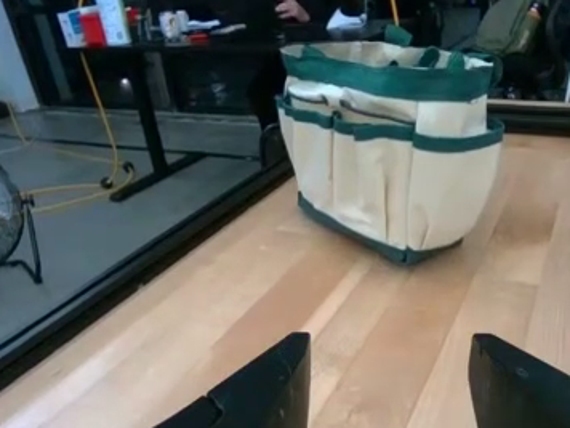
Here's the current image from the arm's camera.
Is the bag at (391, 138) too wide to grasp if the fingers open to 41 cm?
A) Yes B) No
B
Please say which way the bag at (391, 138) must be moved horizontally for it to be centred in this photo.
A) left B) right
A
